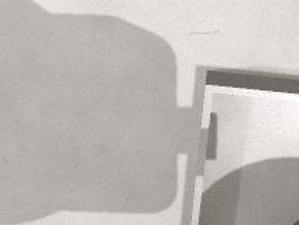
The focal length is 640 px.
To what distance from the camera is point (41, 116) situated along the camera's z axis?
0.22m

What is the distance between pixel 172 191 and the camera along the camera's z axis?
230 mm

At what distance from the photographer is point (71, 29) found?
8.27 inches

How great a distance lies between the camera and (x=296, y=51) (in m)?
0.20

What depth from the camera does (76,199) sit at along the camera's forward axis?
235 millimetres

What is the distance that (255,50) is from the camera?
205 millimetres

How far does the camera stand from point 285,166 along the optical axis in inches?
8.55

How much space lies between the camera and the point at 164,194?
0.756 ft
